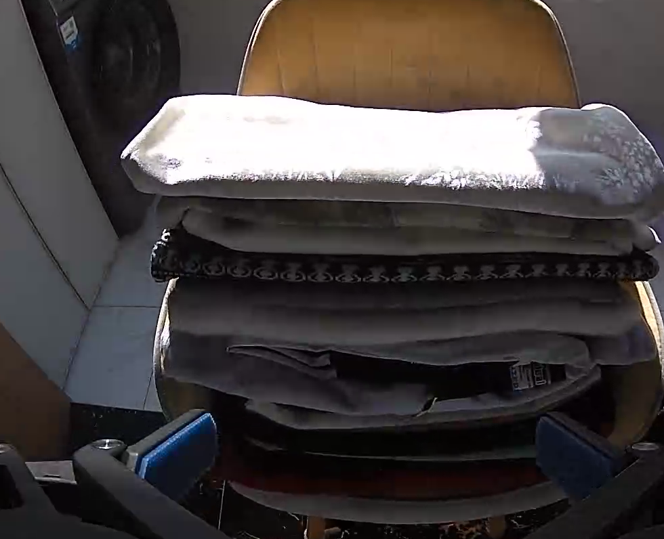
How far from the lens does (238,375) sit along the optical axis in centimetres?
44.7

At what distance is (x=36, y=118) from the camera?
939 millimetres

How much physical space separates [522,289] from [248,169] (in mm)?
243

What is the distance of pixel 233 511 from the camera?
2.868 ft

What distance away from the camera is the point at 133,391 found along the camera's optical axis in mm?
1060

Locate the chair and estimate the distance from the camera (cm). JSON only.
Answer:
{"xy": [408, 46], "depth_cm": 56.6}

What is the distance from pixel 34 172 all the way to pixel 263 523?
2.855ft

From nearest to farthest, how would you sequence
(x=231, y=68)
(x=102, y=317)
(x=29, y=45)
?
1. (x=29, y=45)
2. (x=102, y=317)
3. (x=231, y=68)

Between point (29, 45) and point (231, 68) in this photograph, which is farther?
point (231, 68)

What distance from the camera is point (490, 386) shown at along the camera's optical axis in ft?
1.40

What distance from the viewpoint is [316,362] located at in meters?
0.46

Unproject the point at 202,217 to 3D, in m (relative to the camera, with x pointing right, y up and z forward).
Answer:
(-0.106, 0.043, 0.401)

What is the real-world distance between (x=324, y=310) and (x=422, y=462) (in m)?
0.19

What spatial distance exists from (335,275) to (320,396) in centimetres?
12.0

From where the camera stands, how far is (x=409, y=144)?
1.344 ft

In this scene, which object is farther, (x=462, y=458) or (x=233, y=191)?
(x=462, y=458)

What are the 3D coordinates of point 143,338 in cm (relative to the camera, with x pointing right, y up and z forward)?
(-45.4, -16.1, 114.9)

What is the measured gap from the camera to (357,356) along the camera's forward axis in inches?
17.56
